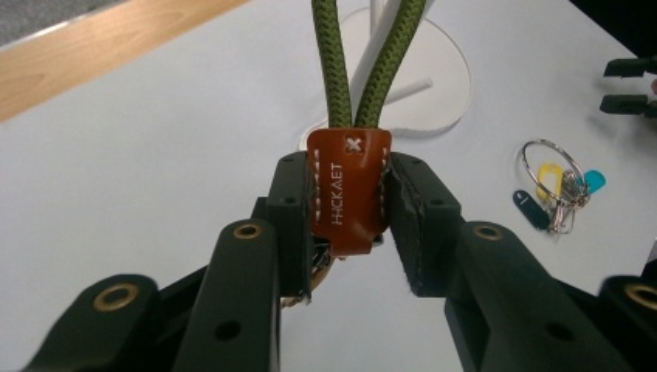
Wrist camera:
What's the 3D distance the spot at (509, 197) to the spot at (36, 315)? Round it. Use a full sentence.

The spot at (36, 315) lies at a distance from the spot at (509, 197) of about 41 cm.

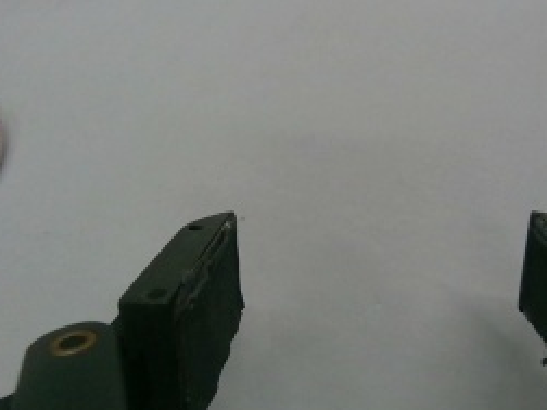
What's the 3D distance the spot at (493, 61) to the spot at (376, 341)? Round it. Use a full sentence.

The spot at (376, 341) lies at a distance from the spot at (493, 61) of about 11 cm.

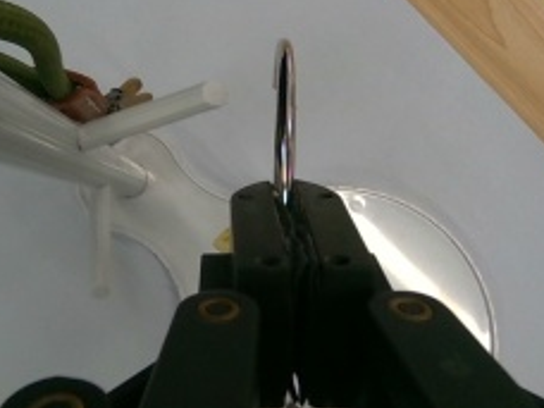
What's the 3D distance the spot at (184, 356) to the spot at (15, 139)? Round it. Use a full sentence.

The spot at (15, 139) lies at a distance from the spot at (184, 356) of about 8 cm.

